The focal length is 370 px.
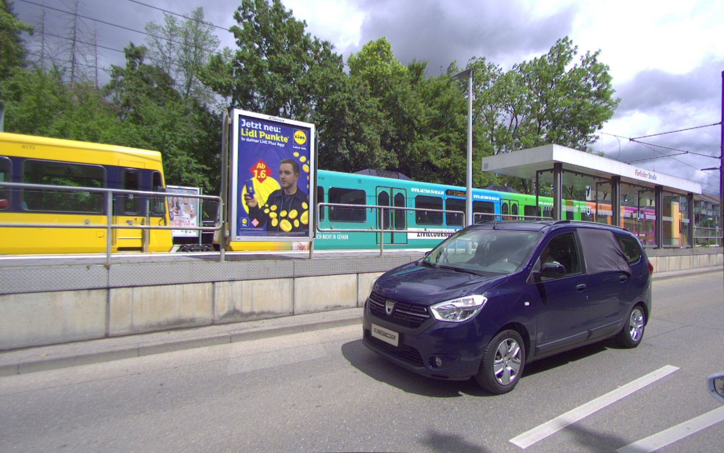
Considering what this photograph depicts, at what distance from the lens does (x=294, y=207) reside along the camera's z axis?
5968 millimetres

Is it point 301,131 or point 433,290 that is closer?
point 433,290

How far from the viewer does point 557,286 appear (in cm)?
401

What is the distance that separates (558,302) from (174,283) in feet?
15.3

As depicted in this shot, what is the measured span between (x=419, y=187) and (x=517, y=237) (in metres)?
10.0

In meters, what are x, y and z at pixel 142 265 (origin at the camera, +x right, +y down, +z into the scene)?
(-2.81, 0.44, 4.68)

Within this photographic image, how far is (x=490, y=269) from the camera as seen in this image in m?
4.20

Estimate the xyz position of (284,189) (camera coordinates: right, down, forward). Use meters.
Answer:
(-1.27, -0.60, 5.90)

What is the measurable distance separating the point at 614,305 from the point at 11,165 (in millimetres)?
11618

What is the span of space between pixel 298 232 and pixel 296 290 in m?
0.87

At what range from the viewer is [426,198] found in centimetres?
1817

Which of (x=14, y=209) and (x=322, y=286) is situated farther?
(x=14, y=209)

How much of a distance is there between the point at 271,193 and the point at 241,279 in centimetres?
132

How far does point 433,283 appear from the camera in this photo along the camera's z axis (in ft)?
13.9

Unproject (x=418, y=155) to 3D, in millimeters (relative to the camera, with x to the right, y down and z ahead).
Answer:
(3099, -4035, 21259)

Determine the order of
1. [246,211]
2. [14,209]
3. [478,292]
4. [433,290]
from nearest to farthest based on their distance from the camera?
[478,292], [433,290], [246,211], [14,209]

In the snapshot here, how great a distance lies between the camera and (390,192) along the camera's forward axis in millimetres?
13869

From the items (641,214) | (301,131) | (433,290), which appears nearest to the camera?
(433,290)

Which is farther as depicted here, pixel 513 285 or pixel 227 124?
pixel 227 124

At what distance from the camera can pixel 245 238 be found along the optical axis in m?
5.50

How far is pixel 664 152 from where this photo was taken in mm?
20869

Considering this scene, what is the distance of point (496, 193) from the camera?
1757cm

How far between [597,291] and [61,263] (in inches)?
251
